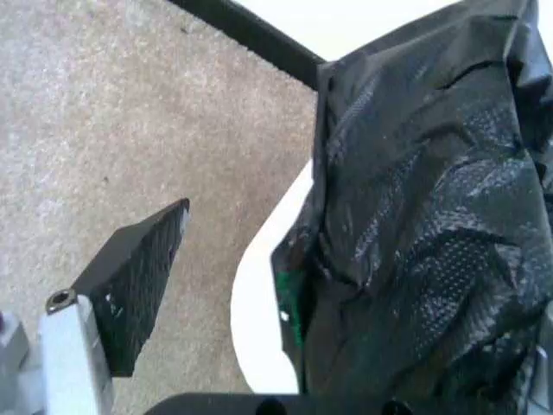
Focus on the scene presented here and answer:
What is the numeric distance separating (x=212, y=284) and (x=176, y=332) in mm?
62

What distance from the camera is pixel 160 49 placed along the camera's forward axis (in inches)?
16.36

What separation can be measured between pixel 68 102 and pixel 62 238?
0.436 feet

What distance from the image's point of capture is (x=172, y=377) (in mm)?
326

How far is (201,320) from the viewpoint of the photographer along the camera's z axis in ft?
1.163

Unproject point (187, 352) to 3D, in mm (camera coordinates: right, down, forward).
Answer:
(-108, 130, 339)

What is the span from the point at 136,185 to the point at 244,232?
0.498ft

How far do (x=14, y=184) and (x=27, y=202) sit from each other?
0.021 meters

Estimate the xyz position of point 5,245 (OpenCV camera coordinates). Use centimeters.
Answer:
(-29.0, 2.8, 29.4)

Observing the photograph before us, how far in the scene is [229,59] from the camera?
46.1 centimetres

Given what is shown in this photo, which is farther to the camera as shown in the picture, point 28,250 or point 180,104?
point 180,104

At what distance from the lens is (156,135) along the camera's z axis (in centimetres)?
38.7

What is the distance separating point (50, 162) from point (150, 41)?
0.189 metres

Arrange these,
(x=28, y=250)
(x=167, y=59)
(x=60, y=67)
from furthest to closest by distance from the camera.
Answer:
(x=167, y=59), (x=60, y=67), (x=28, y=250)

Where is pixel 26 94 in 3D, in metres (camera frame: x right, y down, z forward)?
(-0.304, -0.106, 0.333)

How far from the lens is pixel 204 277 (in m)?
0.369

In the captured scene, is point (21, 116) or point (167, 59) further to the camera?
point (167, 59)

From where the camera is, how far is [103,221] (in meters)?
0.337

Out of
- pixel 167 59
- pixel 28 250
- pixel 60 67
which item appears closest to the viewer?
pixel 28 250

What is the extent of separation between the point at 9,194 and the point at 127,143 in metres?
0.130

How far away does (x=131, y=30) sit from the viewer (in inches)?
15.87

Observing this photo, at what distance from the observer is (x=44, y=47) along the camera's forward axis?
35.2cm

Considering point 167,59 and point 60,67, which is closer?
point 60,67
